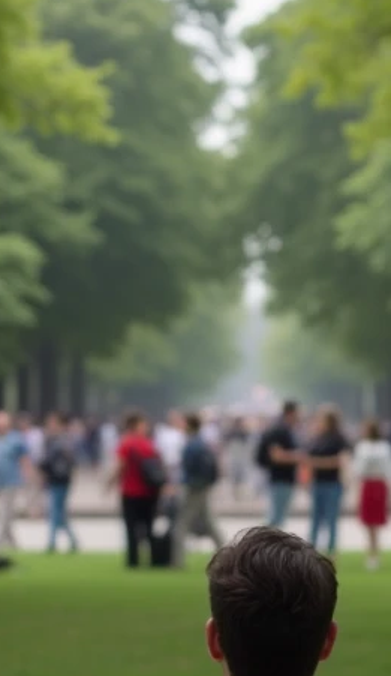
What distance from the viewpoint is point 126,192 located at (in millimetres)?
55283

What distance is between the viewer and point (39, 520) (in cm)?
3659

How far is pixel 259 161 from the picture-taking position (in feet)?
185

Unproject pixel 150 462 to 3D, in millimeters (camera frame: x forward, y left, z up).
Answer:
(22090, 481, -1332)

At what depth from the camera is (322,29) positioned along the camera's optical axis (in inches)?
777

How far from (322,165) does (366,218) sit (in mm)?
5881

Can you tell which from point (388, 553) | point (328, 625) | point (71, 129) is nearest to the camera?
point (328, 625)

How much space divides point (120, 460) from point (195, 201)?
118 feet

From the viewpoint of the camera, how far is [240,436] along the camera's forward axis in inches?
1708

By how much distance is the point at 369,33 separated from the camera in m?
19.3

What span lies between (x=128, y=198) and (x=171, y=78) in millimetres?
3920

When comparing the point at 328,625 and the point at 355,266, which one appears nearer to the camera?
the point at 328,625

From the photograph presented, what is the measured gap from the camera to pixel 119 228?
183 feet

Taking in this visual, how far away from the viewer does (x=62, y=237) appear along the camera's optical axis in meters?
52.4

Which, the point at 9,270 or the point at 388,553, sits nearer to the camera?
the point at 388,553

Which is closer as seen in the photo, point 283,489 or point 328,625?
point 328,625

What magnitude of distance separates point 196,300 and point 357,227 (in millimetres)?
18441

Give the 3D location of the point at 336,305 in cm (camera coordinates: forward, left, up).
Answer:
(5727, -391, 92)

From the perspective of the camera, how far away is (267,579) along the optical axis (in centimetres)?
286

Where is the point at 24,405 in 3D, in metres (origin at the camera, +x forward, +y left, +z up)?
(70.61, 5.83, -2.30)

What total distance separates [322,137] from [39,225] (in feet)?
28.9

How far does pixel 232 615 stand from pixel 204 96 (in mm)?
56393

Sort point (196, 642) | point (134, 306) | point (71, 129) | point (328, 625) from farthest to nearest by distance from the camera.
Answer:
point (134, 306)
point (71, 129)
point (196, 642)
point (328, 625)
